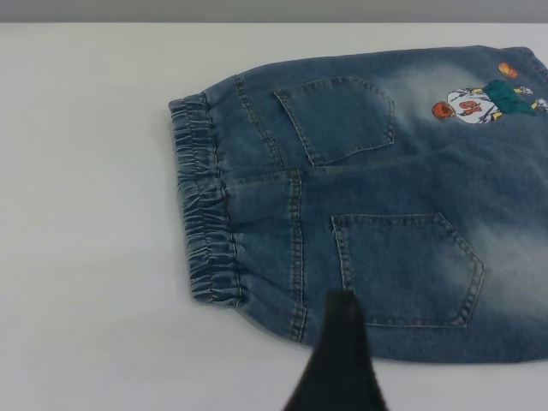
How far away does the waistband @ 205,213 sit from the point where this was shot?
The depth is 49.2 centimetres.
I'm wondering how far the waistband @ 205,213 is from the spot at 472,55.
The distance is about 39.7 centimetres.
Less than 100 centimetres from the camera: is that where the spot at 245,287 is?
yes
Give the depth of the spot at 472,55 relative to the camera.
65.3 centimetres from the camera.
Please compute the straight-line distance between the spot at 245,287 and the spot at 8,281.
20.1 centimetres or so.
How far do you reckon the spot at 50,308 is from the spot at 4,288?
It's about 4.4 centimetres.
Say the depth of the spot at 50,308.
44.2 centimetres or so.
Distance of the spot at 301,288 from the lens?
About 46.7 centimetres from the camera.
